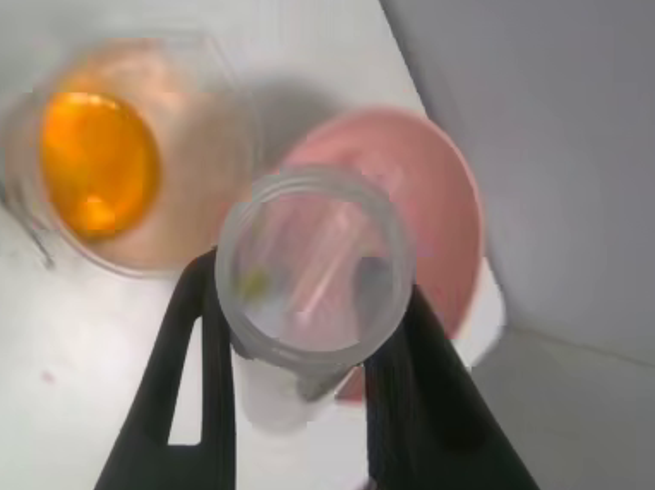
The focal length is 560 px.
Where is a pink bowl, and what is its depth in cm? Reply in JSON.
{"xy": [386, 144], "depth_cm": 30.7}
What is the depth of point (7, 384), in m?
0.275
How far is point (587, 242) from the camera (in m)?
0.348
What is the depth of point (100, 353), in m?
0.295
